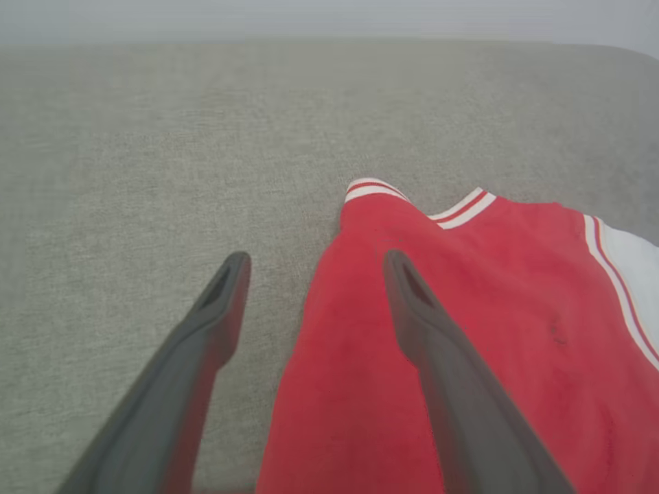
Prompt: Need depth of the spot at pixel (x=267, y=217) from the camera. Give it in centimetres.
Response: roughly 20.8 cm

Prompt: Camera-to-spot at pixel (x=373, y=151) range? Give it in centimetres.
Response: roughly 24.9 cm

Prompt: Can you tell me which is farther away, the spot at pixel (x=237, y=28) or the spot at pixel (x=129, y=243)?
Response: the spot at pixel (x=237, y=28)

